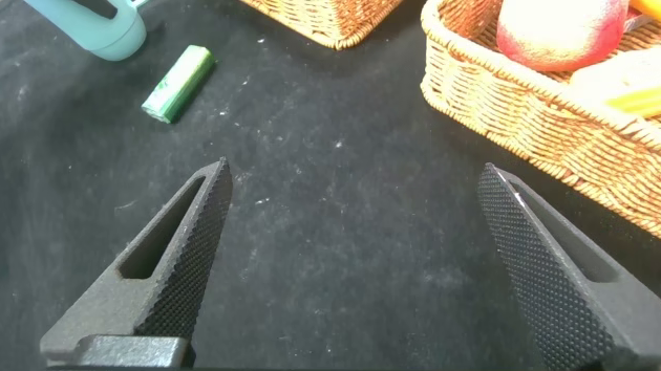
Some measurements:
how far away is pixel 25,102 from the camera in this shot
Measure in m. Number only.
0.394
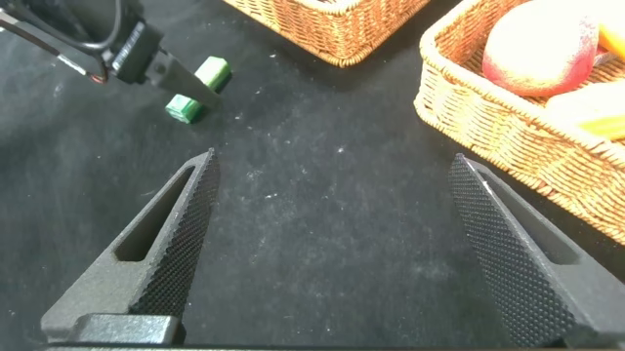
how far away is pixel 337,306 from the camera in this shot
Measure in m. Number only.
0.222
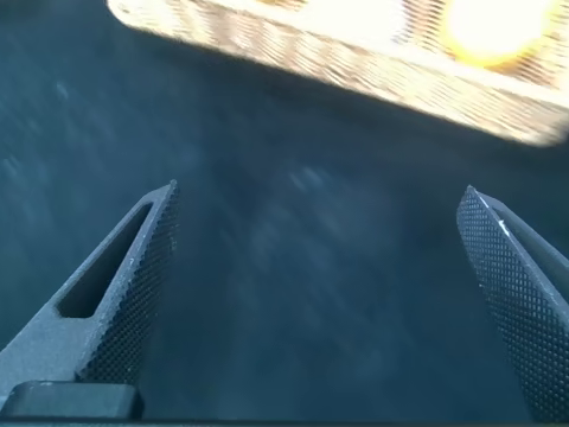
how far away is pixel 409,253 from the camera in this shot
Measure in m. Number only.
0.298
